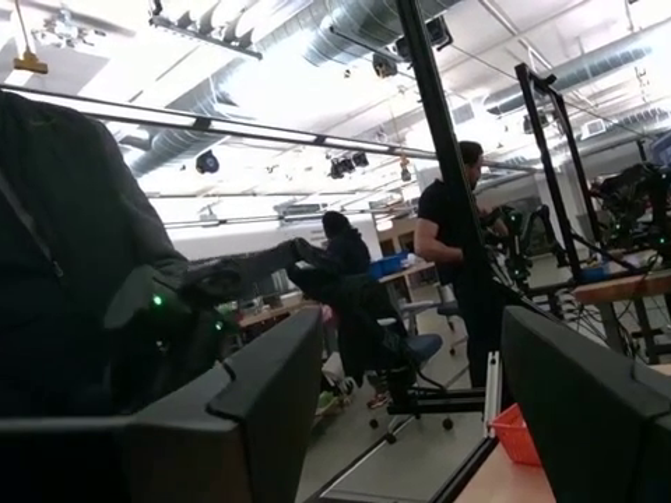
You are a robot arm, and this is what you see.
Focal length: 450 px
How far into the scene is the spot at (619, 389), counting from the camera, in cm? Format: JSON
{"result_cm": 6.2}
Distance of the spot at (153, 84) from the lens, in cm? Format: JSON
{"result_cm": 319.4}
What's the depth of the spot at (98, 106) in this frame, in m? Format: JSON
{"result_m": 2.844}
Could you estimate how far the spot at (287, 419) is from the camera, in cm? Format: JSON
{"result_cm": 7.9}
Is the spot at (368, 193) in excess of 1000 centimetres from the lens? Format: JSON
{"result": false}
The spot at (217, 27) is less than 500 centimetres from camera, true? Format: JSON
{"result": true}
